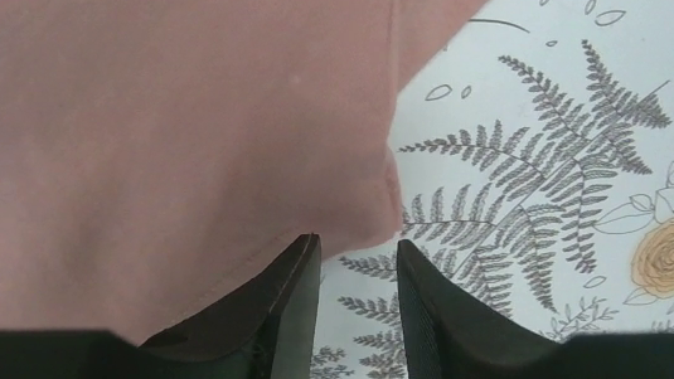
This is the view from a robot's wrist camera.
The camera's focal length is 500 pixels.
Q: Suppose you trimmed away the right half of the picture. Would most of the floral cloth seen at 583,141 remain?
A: No.
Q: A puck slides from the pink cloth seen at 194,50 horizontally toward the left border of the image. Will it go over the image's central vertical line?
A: No.
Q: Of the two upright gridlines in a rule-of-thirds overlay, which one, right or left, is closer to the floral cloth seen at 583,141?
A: Right.
